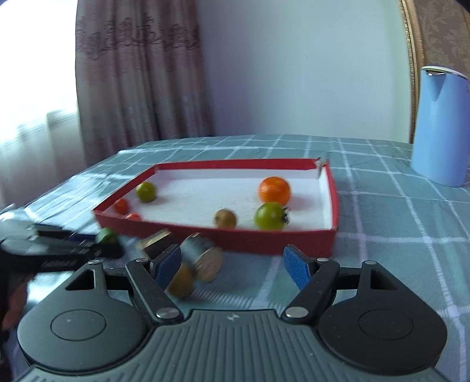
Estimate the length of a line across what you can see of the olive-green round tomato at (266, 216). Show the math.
Physical span ~ 3.5 cm
Endpoints: (254, 216), (286, 216)
Span in pixels = 286 - 254 = 32 px
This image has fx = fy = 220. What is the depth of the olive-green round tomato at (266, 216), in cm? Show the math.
Depth = focal length * physical span / span in pixels = 220 * 3.5 / 32 = 24.1 cm
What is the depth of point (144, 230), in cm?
24.4
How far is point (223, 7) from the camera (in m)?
0.991
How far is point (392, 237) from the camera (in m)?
0.198
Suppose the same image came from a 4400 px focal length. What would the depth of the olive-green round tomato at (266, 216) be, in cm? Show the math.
Depth = focal length * physical span / span in pixels = 4400 * 3.5 / 32 = 481.2 cm
